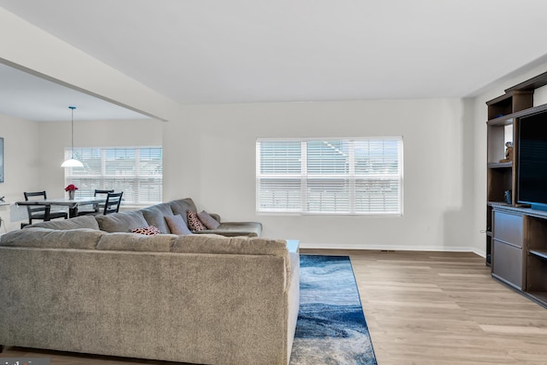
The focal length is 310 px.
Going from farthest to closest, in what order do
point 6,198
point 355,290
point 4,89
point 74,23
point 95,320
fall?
1. point 6,198
2. point 4,89
3. point 355,290
4. point 74,23
5. point 95,320

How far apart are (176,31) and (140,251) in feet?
6.12

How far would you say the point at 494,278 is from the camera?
372cm

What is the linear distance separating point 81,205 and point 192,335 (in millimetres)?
4873

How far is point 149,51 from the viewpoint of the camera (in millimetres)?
3158

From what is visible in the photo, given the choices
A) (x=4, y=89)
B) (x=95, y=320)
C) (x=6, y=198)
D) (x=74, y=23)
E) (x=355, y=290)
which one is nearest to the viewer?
(x=95, y=320)

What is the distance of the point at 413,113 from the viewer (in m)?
5.10

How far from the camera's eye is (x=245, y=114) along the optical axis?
216 inches

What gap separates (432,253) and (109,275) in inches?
183

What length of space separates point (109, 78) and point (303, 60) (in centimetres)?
225

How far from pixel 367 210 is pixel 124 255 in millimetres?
4097

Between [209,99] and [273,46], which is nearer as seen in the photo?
[273,46]

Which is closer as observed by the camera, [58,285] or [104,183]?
[58,285]

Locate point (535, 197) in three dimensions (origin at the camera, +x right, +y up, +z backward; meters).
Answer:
(2.78, -0.16, -3.24)

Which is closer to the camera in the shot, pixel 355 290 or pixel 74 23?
pixel 74 23

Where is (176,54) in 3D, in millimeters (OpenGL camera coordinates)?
(-996, 1316, -3229)

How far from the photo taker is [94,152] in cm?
726

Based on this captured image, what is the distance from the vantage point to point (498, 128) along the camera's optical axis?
4220 millimetres

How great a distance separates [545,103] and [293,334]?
135 inches

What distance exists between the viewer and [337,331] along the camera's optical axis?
8.22 ft

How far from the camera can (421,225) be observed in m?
5.09

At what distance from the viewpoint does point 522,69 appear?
11.9ft

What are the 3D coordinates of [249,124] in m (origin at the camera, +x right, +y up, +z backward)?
(-0.41, 1.02, -5.48)
